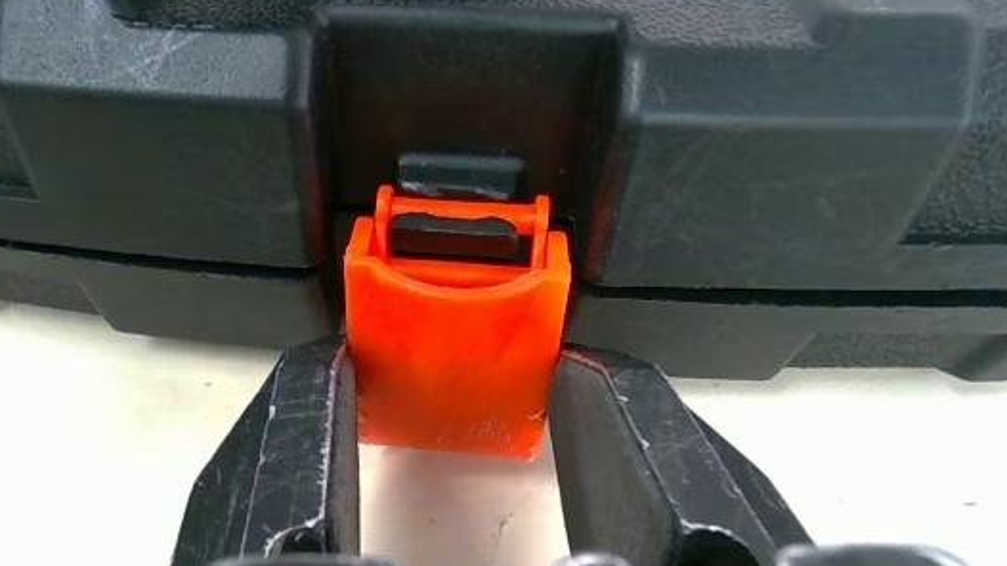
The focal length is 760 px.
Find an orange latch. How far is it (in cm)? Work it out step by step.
Location: (451, 335)
Edge pixels: (347, 316), (560, 329)
Span in pixels = √((560 - 347)² + (329 - 316)²) = 213 px
True span ≈ 2.6 cm
Distance = focal length × true span / span in pixels = 760 × 2.6 / 213 = 9.3 cm
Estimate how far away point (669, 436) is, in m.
0.07
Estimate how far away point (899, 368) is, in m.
0.13
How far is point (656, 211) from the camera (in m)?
0.09
